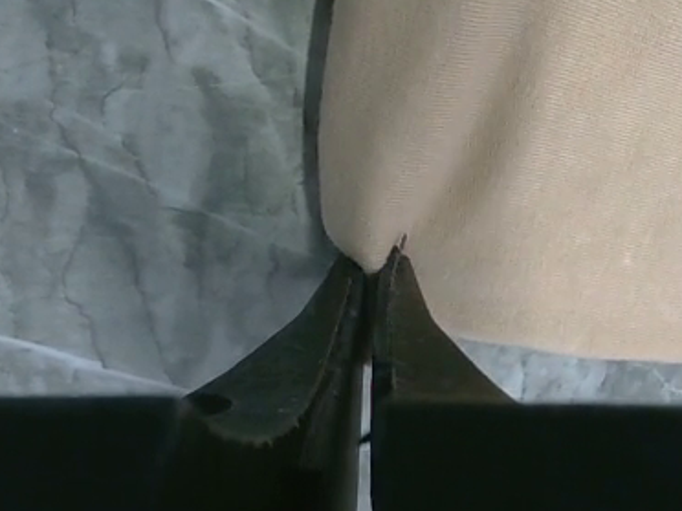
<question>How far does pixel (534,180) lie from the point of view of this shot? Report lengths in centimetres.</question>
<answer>Its depth is about 14.3 centimetres.</answer>
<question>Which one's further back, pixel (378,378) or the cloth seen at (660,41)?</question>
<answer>It would be the cloth seen at (660,41).</answer>
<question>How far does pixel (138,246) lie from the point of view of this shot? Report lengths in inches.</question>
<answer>Roughly 5.5 inches.</answer>
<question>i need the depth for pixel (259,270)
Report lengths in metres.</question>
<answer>Roughly 0.149 metres.</answer>
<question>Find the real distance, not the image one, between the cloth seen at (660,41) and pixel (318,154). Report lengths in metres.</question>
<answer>It's about 0.070 metres.</answer>
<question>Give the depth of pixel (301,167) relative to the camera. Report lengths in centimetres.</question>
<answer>About 14.0 centimetres.</answer>
